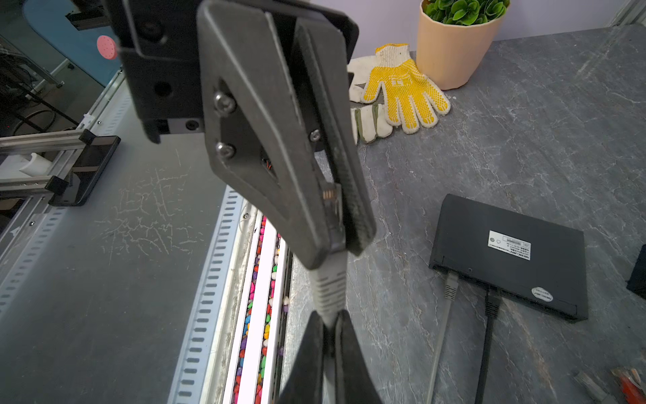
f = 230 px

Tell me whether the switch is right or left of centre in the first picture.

right

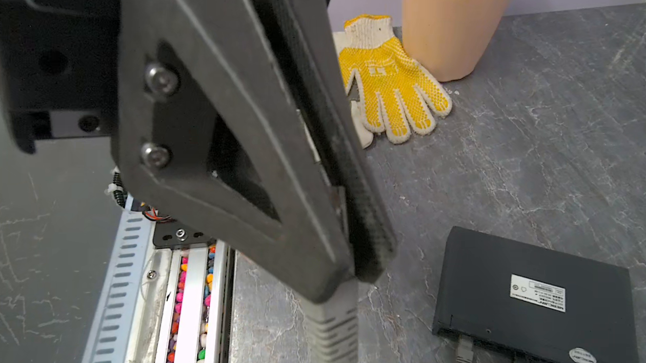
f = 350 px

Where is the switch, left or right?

right

